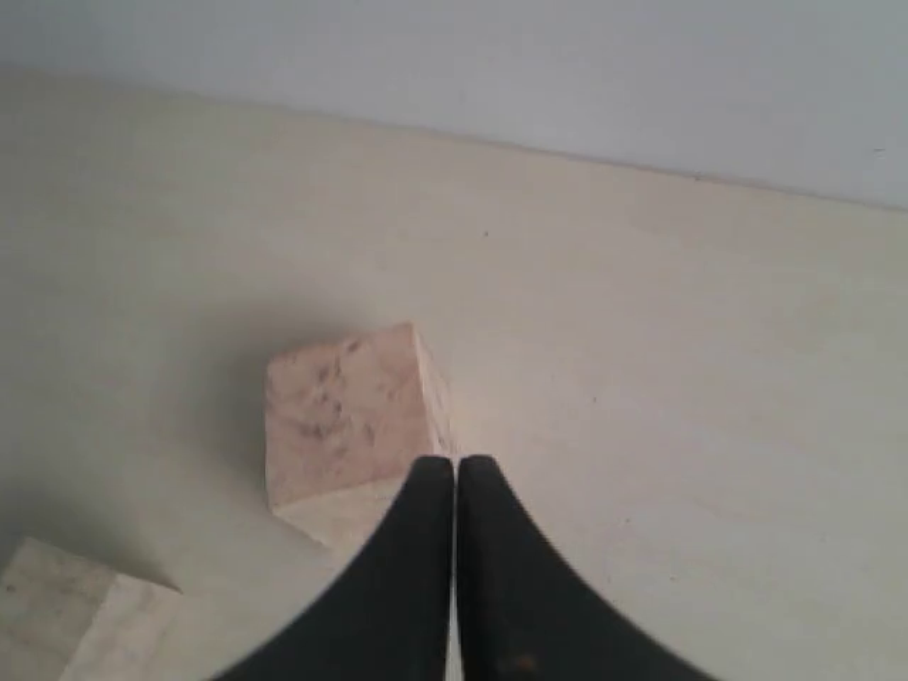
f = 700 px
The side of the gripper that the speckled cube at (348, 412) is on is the left.
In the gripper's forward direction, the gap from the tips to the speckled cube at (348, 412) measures 17.5 cm.
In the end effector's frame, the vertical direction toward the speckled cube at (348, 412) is down.
